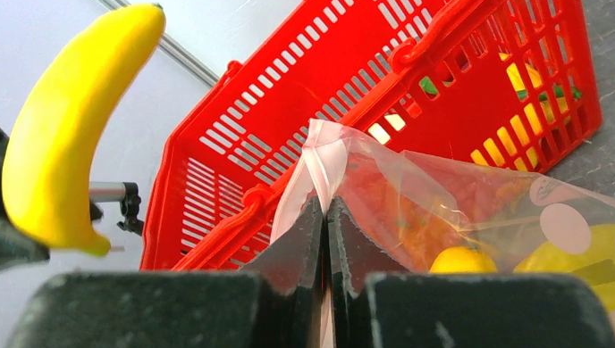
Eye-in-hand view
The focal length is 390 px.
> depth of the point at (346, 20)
Approximately 53.0 cm
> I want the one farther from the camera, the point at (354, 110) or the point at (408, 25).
The point at (408, 25)
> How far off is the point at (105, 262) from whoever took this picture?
Approximately 82.2 cm
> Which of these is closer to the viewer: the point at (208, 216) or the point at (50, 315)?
The point at (50, 315)
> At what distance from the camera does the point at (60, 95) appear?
Approximately 19.1 cm
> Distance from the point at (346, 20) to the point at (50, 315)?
Approximately 55.1 cm
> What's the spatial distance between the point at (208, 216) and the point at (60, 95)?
Approximately 31.7 cm
